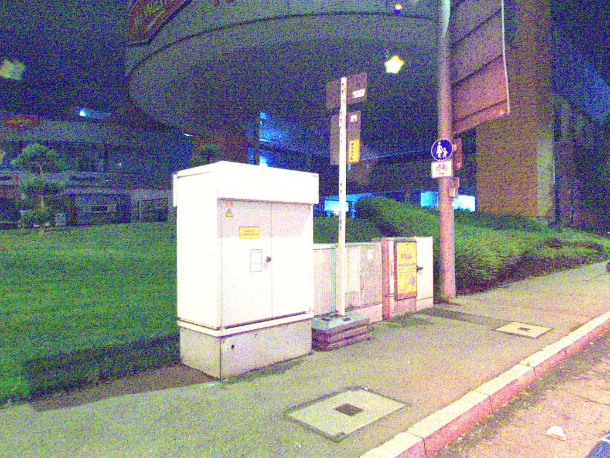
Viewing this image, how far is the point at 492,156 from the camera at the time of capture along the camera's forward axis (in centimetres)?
2662

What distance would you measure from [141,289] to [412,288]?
4183 millimetres

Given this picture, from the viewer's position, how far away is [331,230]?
13389 millimetres

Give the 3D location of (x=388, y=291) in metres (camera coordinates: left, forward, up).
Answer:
(-1.24, 6.71, -0.91)

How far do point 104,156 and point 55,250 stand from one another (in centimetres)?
4416

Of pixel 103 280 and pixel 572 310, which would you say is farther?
pixel 572 310

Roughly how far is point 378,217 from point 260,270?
1207 centimetres

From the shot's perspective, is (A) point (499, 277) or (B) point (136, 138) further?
(B) point (136, 138)

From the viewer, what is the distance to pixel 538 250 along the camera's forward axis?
16078mm

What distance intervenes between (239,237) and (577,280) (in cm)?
1056

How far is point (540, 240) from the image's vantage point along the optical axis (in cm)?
1565

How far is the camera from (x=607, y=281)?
11501 mm

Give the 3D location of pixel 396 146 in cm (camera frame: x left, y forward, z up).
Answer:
(-1127, 5505, 983)

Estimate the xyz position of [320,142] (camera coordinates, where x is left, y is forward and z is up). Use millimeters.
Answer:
(-1705, 51479, 9824)

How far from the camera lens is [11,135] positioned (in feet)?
147

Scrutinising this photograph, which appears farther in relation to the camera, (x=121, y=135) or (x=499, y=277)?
(x=121, y=135)

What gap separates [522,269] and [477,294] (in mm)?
4811

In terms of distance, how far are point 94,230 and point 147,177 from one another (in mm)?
40889

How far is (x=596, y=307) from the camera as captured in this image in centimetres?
788

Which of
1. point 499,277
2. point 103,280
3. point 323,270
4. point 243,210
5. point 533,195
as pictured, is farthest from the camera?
point 533,195

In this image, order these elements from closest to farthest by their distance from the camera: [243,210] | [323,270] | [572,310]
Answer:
[243,210] < [323,270] < [572,310]

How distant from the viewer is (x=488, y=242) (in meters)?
10.9

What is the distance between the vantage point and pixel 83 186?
55218 mm
